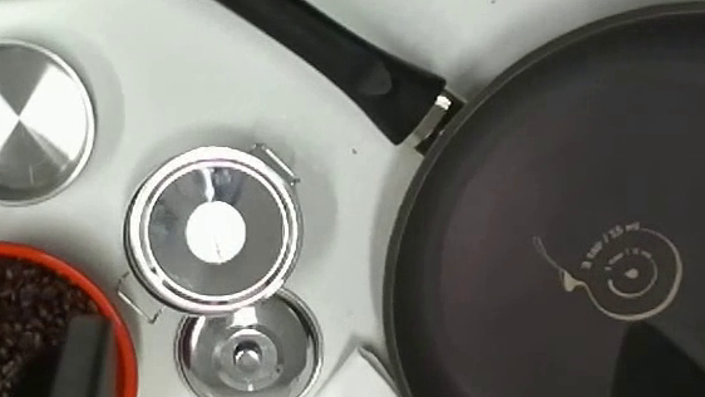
**The black skillet near <637, 171> is how far from the central knob near <249, 362>?**
About 25.4 centimeters

**The spot at pixel <378, 87> is how far from the spot at pixel <73, 59>?**
About 18.3 centimeters

**The spot at pixel <370, 190> is how far from the spot at pixel <533, 388>?**
About 16.0 centimeters

**The spot at pixel <419, 28> is how far from the spot at pixel <77, 101>?**
About 20.2 centimeters

**Work out how far the central knob near <249, 362> is from the camera's viewpoint.**
About 56.9 centimeters

**Say the depth of the spot at pixel <419, 28>.**
About 55.0 centimeters

**The black skillet near <637, 171> is how far from the camera?**
About 57.2 centimeters

**Distance of the spot at pixel <73, 59> from camera < 20 centimeters? Return a boolean.**
False

